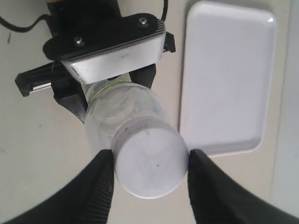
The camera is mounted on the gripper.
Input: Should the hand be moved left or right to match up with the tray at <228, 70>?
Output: right
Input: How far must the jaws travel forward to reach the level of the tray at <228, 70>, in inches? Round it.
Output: 12
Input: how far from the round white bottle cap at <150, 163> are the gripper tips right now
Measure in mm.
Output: 22
